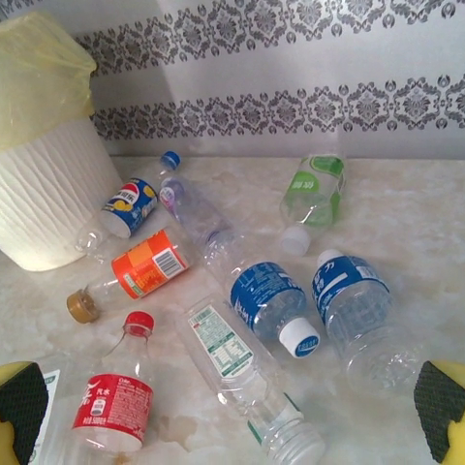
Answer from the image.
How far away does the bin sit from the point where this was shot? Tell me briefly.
Its depth is about 50.9 cm.

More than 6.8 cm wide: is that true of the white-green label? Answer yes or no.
No.

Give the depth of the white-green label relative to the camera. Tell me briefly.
I'd say 31.5 cm.

